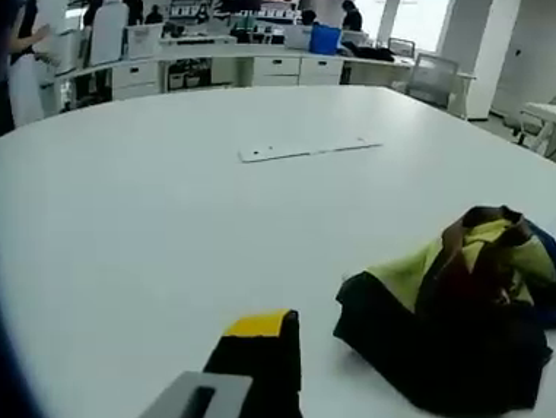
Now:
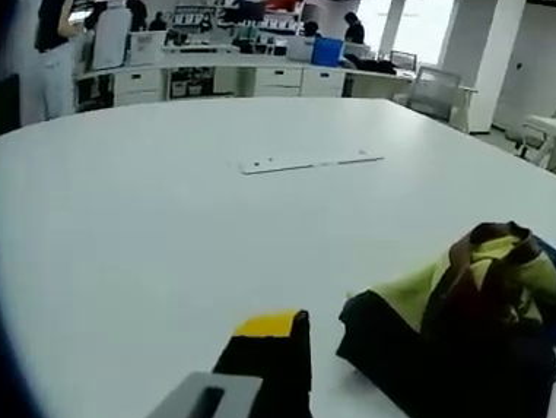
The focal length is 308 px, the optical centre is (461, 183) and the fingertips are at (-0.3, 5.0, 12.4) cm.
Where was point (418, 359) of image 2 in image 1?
[413, 340]
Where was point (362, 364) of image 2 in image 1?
[359, 345]
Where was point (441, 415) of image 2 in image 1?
[435, 396]
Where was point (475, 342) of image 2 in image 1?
[467, 323]
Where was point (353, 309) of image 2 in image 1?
[350, 290]
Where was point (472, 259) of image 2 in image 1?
[464, 242]
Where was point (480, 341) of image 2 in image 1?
[472, 322]
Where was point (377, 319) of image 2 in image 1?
[372, 300]
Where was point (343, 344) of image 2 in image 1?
[340, 324]
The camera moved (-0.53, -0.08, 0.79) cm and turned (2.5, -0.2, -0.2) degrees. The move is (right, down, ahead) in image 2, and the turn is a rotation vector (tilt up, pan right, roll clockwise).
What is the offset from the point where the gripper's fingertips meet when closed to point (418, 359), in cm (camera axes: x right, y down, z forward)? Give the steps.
Same point in image 1: (413, 340)
Lens distortion: too large to triangulate
Depth ≈ 19.1 cm
Right of the camera ≈ -3.0 cm
Down from the camera ≈ 12.5 cm
From the fingertips = (right, down, depth) - fingertips = (-3.0, 12.5, 19.1) - (-0.3, 5.0, 12.4) = (-2.7, 7.5, 6.7) cm
Between the fingers? no
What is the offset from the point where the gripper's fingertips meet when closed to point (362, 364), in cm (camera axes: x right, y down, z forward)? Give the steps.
Same point in image 1: (359, 345)
Lens distortion: too large to triangulate
Depth ≈ 19.2 cm
Right of the camera ≈ -7.4 cm
Down from the camera ≈ 13.5 cm
From the fingertips = (right, down, depth) - fingertips = (-7.4, 13.5, 19.2) - (-0.3, 5.0, 12.4) = (-7.1, 8.5, 6.8) cm
Between the fingers? no
